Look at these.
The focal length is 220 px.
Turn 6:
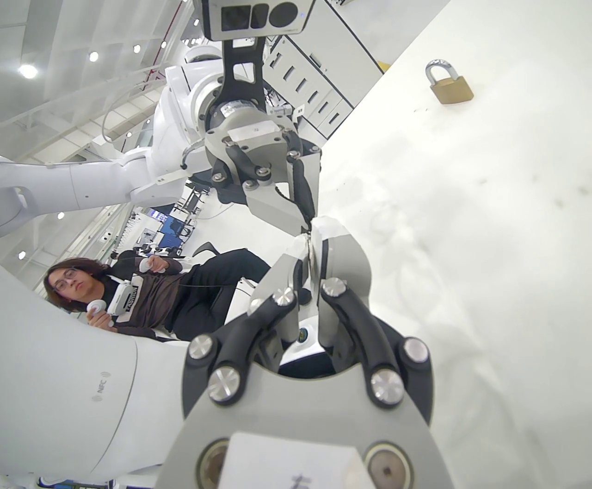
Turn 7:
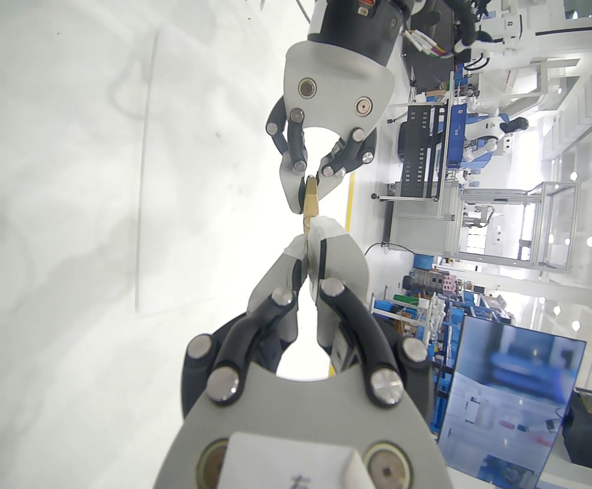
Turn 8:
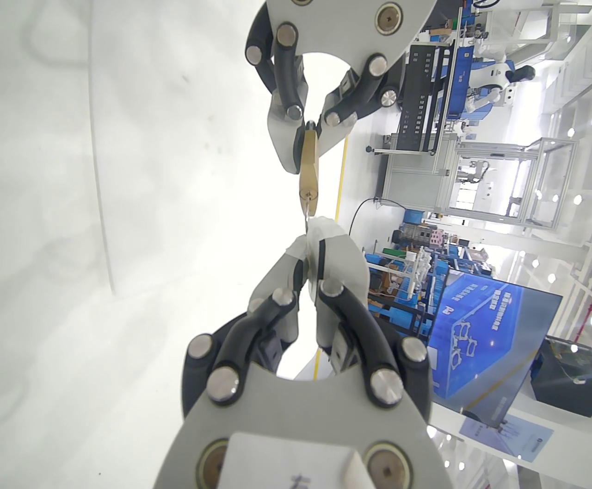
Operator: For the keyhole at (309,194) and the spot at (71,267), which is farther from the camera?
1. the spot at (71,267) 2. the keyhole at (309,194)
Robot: 1
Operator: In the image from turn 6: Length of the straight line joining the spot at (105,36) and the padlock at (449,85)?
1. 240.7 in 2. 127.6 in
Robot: 1
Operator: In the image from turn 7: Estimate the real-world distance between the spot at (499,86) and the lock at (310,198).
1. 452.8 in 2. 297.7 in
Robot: 2
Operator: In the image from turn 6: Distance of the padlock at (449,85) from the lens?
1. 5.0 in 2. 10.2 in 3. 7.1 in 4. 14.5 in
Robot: 2
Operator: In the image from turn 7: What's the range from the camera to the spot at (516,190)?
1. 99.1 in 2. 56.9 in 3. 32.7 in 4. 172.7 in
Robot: 1
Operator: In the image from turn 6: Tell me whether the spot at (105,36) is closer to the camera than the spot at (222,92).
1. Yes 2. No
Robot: 2
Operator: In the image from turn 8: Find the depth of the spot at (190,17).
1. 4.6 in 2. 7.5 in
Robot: 2
